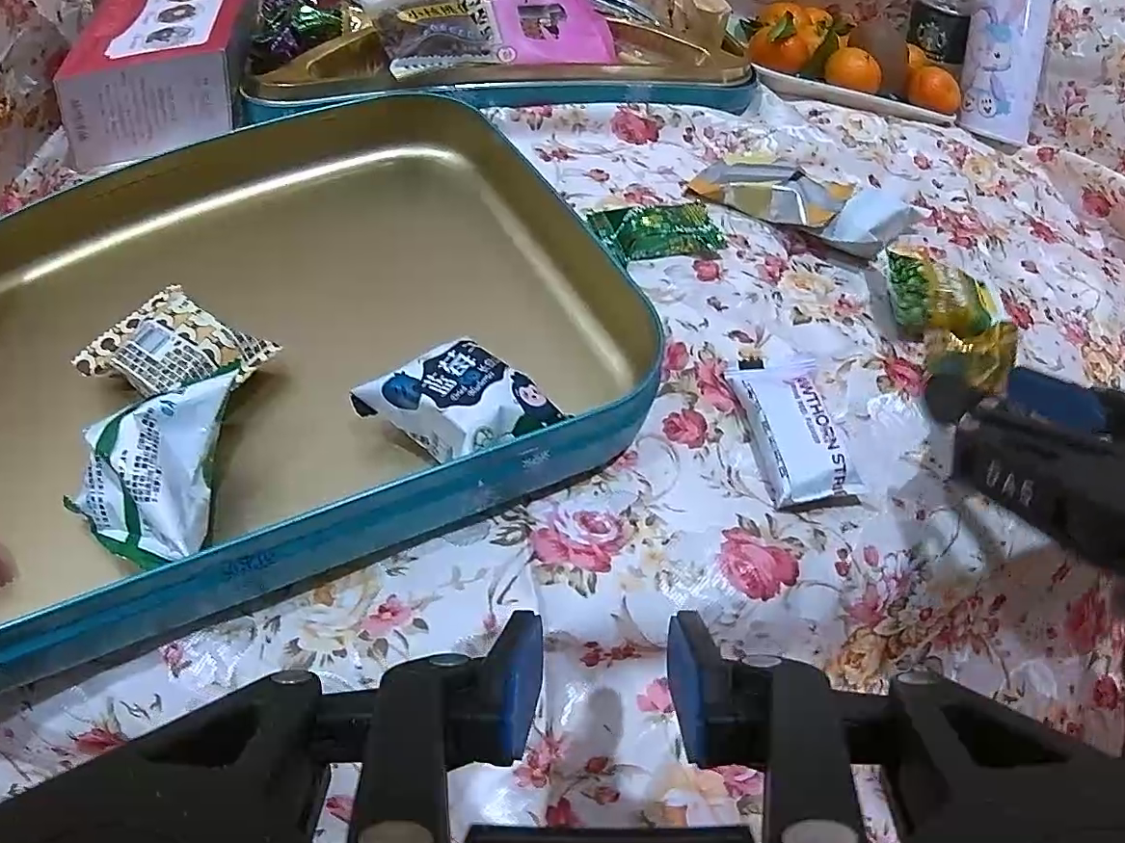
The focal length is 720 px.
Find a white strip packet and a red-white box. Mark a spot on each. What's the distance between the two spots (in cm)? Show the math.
White strip packet: at (797, 435), depth ≈ 24.0 cm
Red-white box: at (151, 55), depth ≈ 26.1 cm
Gap in the image plane ≈ 35.1 cm
Depth gap = 26.1 − 24.0 = 2.1 cm
Total distance = √(gap in the image plane² + depth gap²) = √(35.1² + 2.1²) = 35.2 cm
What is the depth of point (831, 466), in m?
0.23
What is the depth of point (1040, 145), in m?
0.46
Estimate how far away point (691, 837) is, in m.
0.06
